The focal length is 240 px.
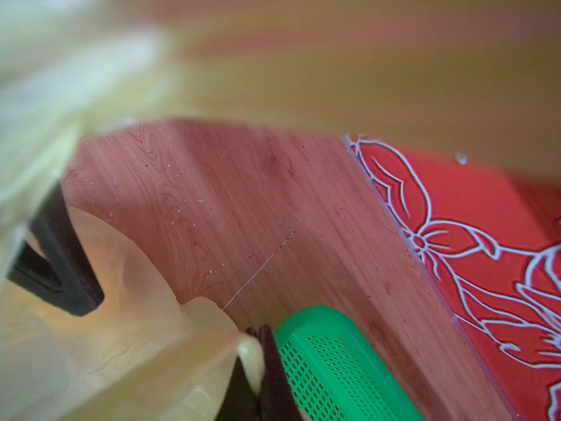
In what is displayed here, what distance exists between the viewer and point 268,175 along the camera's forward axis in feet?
1.264

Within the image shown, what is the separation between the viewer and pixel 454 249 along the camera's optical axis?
45.9 centimetres

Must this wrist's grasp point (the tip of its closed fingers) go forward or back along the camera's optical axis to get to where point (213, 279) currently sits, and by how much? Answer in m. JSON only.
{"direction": "forward", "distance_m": 0.217}

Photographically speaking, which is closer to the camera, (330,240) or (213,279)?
(213,279)

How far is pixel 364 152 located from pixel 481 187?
185 millimetres

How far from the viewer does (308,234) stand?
391 mm

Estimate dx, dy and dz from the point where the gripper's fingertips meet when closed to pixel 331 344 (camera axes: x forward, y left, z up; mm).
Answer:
(208, -70, -106)

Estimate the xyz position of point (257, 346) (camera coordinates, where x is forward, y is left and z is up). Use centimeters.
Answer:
(8.2, 0.8, -4.3)

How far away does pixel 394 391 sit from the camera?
28.0 cm

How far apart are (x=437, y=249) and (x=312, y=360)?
31.4 centimetres

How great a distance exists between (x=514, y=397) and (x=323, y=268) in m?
0.461

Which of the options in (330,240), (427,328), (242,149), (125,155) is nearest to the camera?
(125,155)

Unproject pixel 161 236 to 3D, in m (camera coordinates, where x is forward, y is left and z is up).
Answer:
(0.297, 0.158, -0.032)

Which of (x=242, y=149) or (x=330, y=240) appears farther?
(x=330, y=240)

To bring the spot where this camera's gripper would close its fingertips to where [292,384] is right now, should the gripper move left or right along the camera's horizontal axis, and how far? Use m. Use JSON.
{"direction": "right", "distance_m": 0.024}

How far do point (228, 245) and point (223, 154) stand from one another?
0.431ft

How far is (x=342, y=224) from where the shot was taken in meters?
0.426

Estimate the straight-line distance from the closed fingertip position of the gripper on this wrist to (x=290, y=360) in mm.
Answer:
277

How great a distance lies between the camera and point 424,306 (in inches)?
18.19

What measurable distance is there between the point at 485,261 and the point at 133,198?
0.564 metres

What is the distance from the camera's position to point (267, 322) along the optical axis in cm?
33.1

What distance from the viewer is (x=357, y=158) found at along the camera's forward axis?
481 millimetres

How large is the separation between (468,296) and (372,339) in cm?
22.9

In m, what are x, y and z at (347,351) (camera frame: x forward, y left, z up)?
(0.288, -0.077, -0.154)

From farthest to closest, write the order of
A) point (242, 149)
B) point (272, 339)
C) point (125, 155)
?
point (242, 149), point (125, 155), point (272, 339)

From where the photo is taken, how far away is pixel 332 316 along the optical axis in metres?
0.269

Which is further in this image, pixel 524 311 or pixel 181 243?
pixel 524 311
